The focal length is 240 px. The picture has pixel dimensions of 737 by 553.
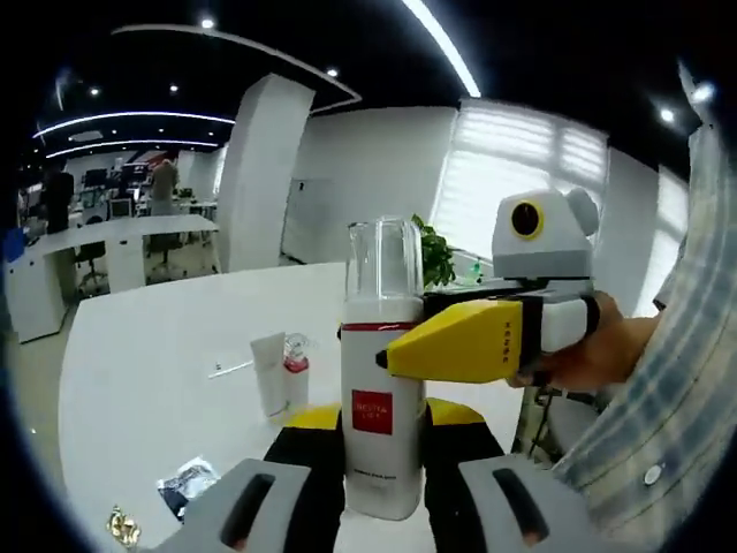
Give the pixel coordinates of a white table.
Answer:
[138, 380]

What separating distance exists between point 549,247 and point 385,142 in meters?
2.967

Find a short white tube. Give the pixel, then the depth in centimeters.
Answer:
(271, 376), 32.5 centimeters

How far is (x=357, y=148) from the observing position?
272.0 centimetres

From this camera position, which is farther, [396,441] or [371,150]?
[371,150]

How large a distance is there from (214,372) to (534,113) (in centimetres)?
296.0

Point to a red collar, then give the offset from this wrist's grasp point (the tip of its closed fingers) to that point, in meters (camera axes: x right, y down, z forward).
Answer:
[299,365], offset (-0.121, 0.066, 0.230)

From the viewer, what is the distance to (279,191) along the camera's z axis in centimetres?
250.0

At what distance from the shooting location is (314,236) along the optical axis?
10.674 ft

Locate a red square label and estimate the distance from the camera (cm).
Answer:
[381,402], 7.6 cm

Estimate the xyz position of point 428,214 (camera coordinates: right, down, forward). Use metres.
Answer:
(0.518, -0.797, 2.409)

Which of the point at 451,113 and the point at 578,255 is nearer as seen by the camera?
the point at 578,255

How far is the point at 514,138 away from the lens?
176.3cm

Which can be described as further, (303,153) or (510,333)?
(303,153)

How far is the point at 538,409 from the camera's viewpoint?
147.3cm

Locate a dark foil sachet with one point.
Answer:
(185, 491)

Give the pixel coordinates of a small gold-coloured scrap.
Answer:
(120, 527)

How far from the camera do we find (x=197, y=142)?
12.636 ft

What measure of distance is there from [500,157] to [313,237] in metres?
2.571

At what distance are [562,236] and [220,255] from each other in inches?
123.45

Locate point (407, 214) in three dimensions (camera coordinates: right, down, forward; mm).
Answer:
(302, -832, 2540)

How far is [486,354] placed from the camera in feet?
0.223

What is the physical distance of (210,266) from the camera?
270.7 centimetres
